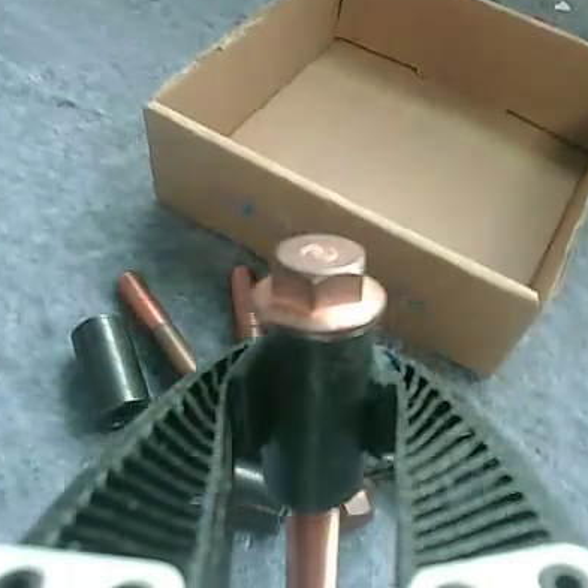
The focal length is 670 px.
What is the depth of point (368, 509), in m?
0.200
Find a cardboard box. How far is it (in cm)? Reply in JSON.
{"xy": [391, 109], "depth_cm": 33.5}
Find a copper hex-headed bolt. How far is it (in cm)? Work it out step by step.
Location: (317, 292)
Opposite edges: (271, 270), (385, 304)
Span in the image = √((385 − 271)² + (304 − 270)²) = 119 px
Physical span ≈ 1.9 cm
Depth = focal length × physical span ÷ span in the image = 670 × 1.9 ÷ 119 = 10.7 cm
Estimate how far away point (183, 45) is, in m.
0.347
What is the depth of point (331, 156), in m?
0.308
